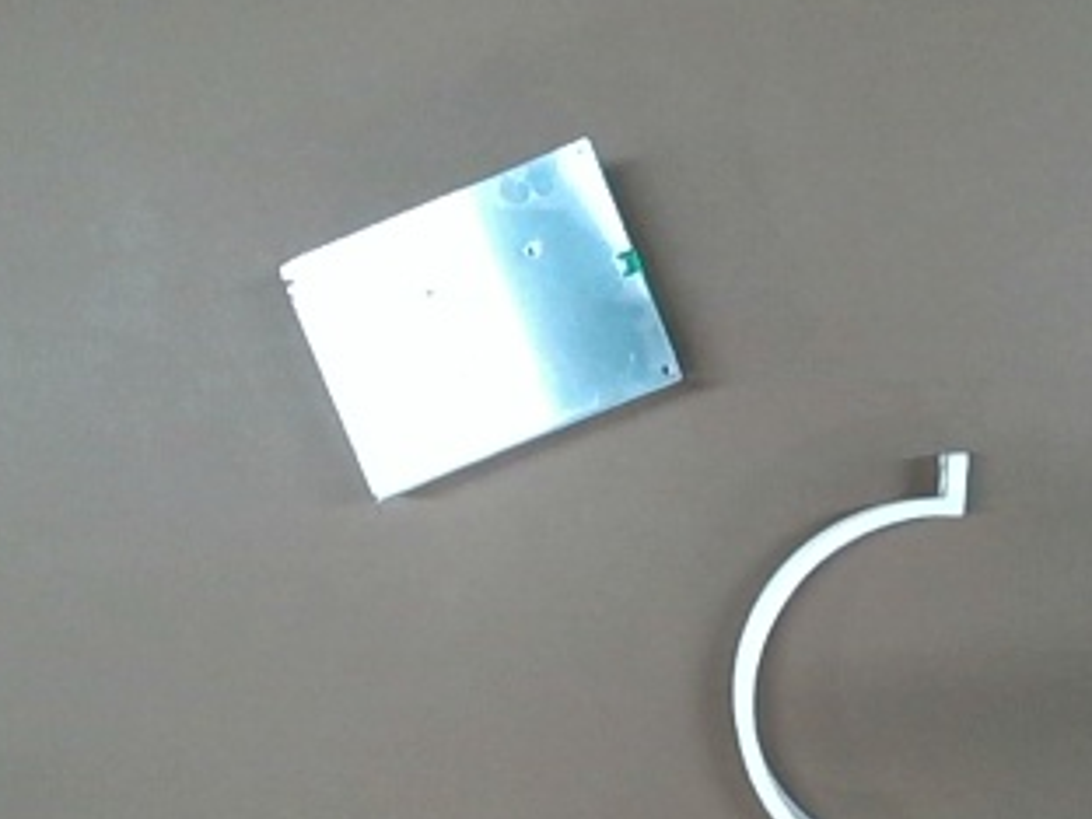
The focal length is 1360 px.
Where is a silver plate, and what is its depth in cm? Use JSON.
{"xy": [477, 320], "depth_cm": 52.3}
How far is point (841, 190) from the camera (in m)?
0.551
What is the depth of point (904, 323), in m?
0.556
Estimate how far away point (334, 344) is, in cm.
52.4
